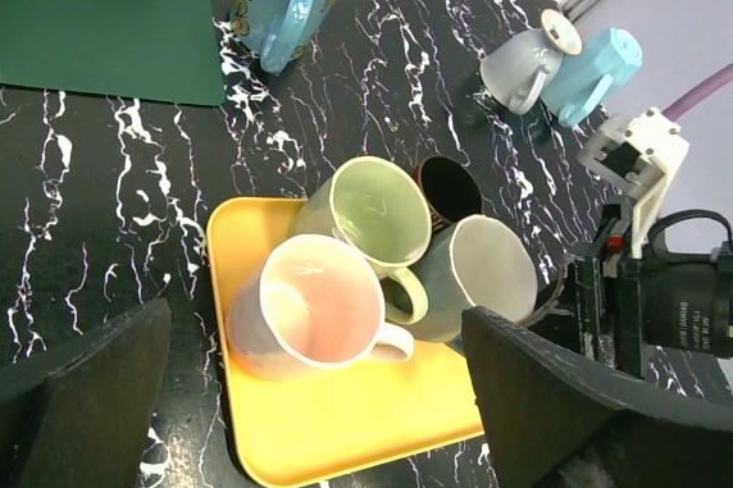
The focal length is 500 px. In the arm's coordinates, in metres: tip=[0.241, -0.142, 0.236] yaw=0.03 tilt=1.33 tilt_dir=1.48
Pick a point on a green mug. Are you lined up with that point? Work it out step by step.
Green mug: pixel (368, 211)
Going straight down, the gripper lands at: (170, 409)
Offset right in the image: about 0.130 m
Offset up in the image: about 0.162 m
Image right, in the arm's axes = (cos(yaw), sin(yaw)) = (cos(0.03), sin(0.03)) = (1.000, 0.030)
Image up, in the arm's axes = (-sin(yaw), cos(yaw)) = (-0.030, 1.000)
Move = offset right * image right + offset up * image up = 0.130 * (1.000, 0.030) + 0.162 * (-0.030, 1.000) = (0.125, 0.166) m
New position = tip + move = (0.241, -0.142) + (0.125, 0.166) = (0.366, 0.024) m
Distance to move = sqrt(0.125^2 + 0.166^2) = 0.208 m
Lined up (within 0.02 m)? 0.208 >= 0.02, so no
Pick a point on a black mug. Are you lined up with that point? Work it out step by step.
Black mug: pixel (449, 187)
Going straight down, the gripper lands at: (170, 409)
Offset right in the image: about 0.197 m
Offset up in the image: about 0.190 m
Image right, in the arm's axes = (cos(yaw), sin(yaw)) = (cos(0.03), sin(0.03)) = (1.000, 0.030)
Image up, in the arm's axes = (-sin(yaw), cos(yaw)) = (-0.030, 1.000)
Move = offset right * image right + offset up * image up = 0.197 * (1.000, 0.030) + 0.190 * (-0.030, 1.000) = (0.191, 0.196) m
New position = tip + move = (0.241, -0.142) + (0.191, 0.196) = (0.432, 0.054) m
Distance to move = sqrt(0.191^2 + 0.196^2) = 0.274 m
Lined up (within 0.02 m)? 0.274 >= 0.02, so no
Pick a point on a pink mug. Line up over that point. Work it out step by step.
Pink mug: pixel (310, 306)
Going straight down, the gripper lands at: (170, 409)
Offset right in the image: about 0.095 m
Offset up in the image: about 0.083 m
Image right, in the arm's axes = (cos(yaw), sin(yaw)) = (cos(0.03), sin(0.03)) = (1.000, 0.030)
Image up, in the arm's axes = (-sin(yaw), cos(yaw)) = (-0.030, 1.000)
Move = offset right * image right + offset up * image up = 0.095 * (1.000, 0.030) + 0.083 * (-0.030, 1.000) = (0.093, 0.086) m
New position = tip + move = (0.241, -0.142) + (0.093, 0.086) = (0.334, -0.056) m
Distance to move = sqrt(0.093^2 + 0.086^2) = 0.127 m
Lined up already (within 0.02 m)? 0.127 >= 0.02, so no
